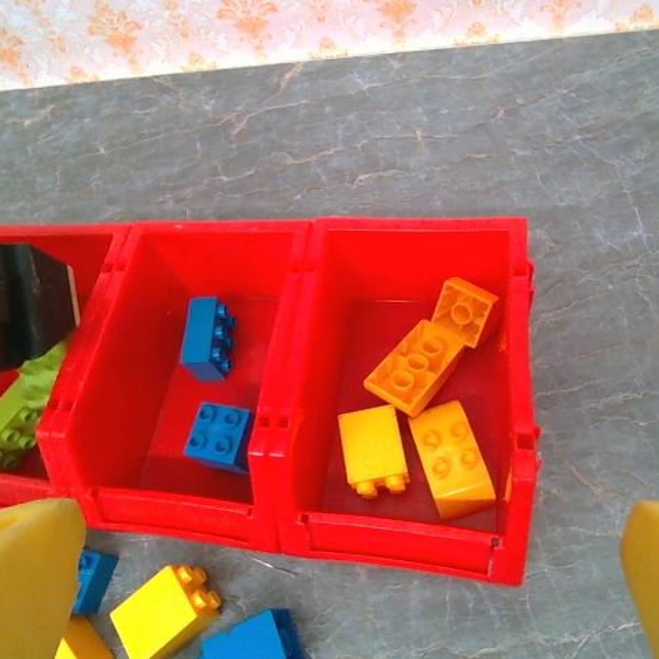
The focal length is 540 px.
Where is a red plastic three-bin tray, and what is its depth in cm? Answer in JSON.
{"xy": [324, 294], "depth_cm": 30.5}
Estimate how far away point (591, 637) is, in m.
0.26
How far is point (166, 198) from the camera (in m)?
0.46
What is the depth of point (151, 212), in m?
0.46
